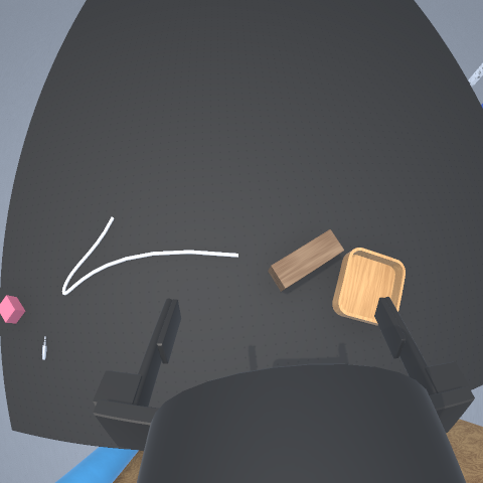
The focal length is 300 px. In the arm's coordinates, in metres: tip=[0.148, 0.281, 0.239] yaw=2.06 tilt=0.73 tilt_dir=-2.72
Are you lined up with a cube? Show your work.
Cube: at (11, 309)
Spot straight below the gripper: (252, 317)
Offset right in the image: about -0.366 m
Offset up in the image: about -0.015 m, ignoring height (the point only appears above the landing spot because of the viewpoint)
Image right, in the arm's axes = (cos(yaw), sin(yaw)) = (cos(2.06), sin(2.06)) = (-0.470, 0.883)
Image up, in the arm's axes = (-sin(yaw), cos(yaw)) = (-0.883, -0.470)
Move = offset right * image right + offset up * image up = -0.366 * (-0.470, 0.883) + (-0.015) * (-0.883, -0.470) = (0.185, -0.316) m
Target = tip + move = (0.148, 0.281) + (0.185, -0.316) = (0.333, -0.035) m
Distance to move = sqrt(0.185^2 + (-0.316)^2) = 0.366 m
Lined up (within 0.02 m)? 0.366 >= 0.02, so no
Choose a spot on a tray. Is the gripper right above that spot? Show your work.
Tray: at (367, 284)
Spot straight below the gripper: (252, 317)
Offset right in the image: about 0.165 m
Offset up in the image: about 0.044 m
Image right, in the arm's axes = (cos(yaw), sin(yaw)) = (cos(2.06), sin(2.06)) = (-0.470, 0.883)
Image up, in the arm's axes = (-sin(yaw), cos(yaw)) = (-0.883, -0.470)
Move = offset right * image right + offset up * image up = 0.165 * (-0.470, 0.883) + 0.044 * (-0.883, -0.470) = (-0.116, 0.125) m
Target = tip + move = (0.148, 0.281) + (-0.116, 0.125) = (0.032, 0.406) m
Distance to move = sqrt((-0.116)^2 + 0.125^2) = 0.171 m
Lined up (within 0.02 m)? 0.171 >= 0.02, so no
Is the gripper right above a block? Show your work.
Block: at (305, 260)
Spot straight below the gripper: (252, 317)
Offset right in the image: about 0.064 m
Offset up in the image: about 0.071 m
Image right, in the arm's axes = (cos(yaw), sin(yaw)) = (cos(2.06), sin(2.06)) = (-0.470, 0.883)
Image up, in the arm's axes = (-sin(yaw), cos(yaw)) = (-0.883, -0.470)
Move = offset right * image right + offset up * image up = 0.064 * (-0.470, 0.883) + 0.071 * (-0.883, -0.470) = (-0.093, 0.023) m
Target = tip + move = (0.148, 0.281) + (-0.093, 0.023) = (0.055, 0.304) m
Distance to move = sqrt((-0.093)^2 + 0.023^2) = 0.096 m
Lined up (within 0.02 m)? 0.096 >= 0.02, so no
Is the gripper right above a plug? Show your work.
Plug: at (44, 349)
Spot straight below the gripper: (252, 317)
Offset right in the image: about -0.312 m
Offset up in the image: about -0.069 m
Image right, in the arm's axes = (cos(yaw), sin(yaw)) = (cos(2.06), sin(2.06)) = (-0.470, 0.883)
Image up, in the arm's axes = (-sin(yaw), cos(yaw)) = (-0.883, -0.470)
Move = offset right * image right + offset up * image up = -0.312 * (-0.470, 0.883) + (-0.069) * (-0.883, -0.470) = (0.208, -0.243) m
Target = tip + move = (0.148, 0.281) + (0.208, -0.243) = (0.356, 0.038) m
Distance to move = sqrt(0.208^2 + (-0.243)^2) = 0.320 m
Lined up (within 0.02 m)? 0.320 >= 0.02, so no
